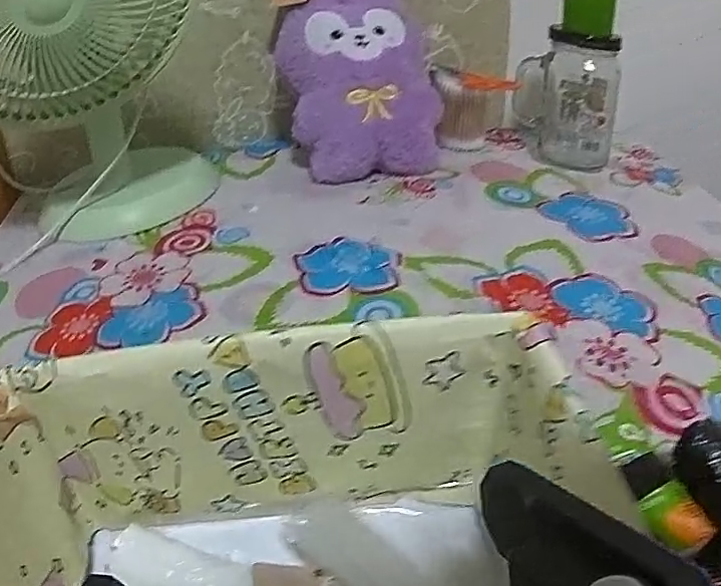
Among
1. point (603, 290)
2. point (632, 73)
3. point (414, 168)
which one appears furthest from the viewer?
point (632, 73)

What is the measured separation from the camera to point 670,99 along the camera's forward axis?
708 mm

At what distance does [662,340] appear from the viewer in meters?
0.354

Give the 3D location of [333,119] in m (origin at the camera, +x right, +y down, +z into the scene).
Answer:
(-0.023, -0.153, 0.529)

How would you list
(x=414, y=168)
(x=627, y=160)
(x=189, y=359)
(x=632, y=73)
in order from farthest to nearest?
(x=632, y=73), (x=627, y=160), (x=414, y=168), (x=189, y=359)

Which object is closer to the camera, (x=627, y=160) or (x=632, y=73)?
(x=627, y=160)

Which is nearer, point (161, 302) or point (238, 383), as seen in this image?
point (238, 383)

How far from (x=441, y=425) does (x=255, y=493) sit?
0.076 metres

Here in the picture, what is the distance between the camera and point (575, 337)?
0.352 metres

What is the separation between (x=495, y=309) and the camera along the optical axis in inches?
14.68

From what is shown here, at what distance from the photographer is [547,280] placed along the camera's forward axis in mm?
408

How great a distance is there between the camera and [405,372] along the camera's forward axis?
0.208 meters

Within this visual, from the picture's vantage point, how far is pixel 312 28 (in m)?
0.534

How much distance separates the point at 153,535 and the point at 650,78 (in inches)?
29.49

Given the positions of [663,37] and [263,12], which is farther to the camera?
[663,37]

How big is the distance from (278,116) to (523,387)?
52.5 cm

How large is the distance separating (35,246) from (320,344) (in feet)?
1.255

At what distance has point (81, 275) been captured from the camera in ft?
1.435

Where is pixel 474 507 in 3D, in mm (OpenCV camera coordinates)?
(48, 87, 241)

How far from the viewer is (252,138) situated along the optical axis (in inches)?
25.91

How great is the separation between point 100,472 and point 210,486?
0.043m

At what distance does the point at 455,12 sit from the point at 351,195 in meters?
0.267

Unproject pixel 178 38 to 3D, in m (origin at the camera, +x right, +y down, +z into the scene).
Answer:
(-0.131, -0.195, 0.421)
